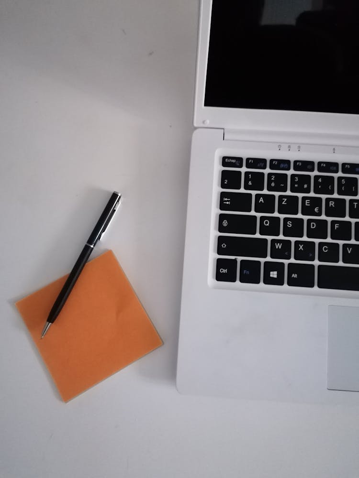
Query: Edge to edge, how wide is the orange sticky note, in centimeters? Round it.
Result: Approximately 9 centimetres
Query: Work out how long the black pen is. Answer in centimeters. Round it.
Result: Approximately 13 centimetres
Query: Determine whether the black pen barrel is wider than 1.7 centimetres.
Result: No
Query: Figure out the length of the black pen barrel. Answer in centimeters. Round it.
Result: Approximately 7 centimetres
Query: What's the physical length of the keyboard key at pixel 242,246, in centimeters? Round it.
Result: Approximately 4 centimetres
